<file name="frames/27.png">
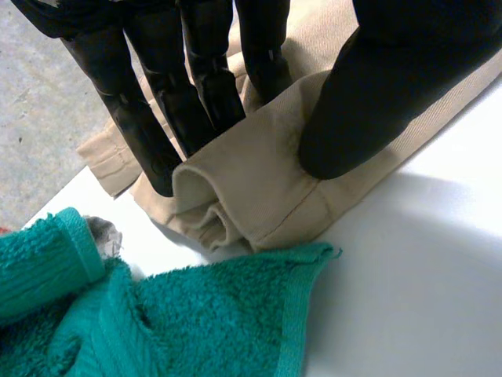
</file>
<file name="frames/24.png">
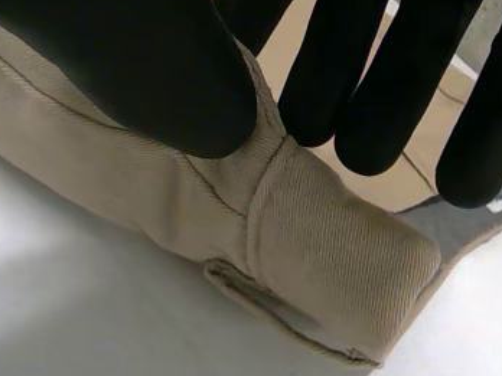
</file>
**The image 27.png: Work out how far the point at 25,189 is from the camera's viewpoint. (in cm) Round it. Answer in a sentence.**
The distance between the lens and the point at 25,189 is 52cm.

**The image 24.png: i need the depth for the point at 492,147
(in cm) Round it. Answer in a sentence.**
The point at 492,147 is at a depth of 12cm.

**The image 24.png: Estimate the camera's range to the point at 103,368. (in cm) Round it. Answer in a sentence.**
Looking through the camera, the point at 103,368 is about 15cm away.

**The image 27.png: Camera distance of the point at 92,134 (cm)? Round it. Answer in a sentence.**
The point at 92,134 has a depth from the camera of 56cm.

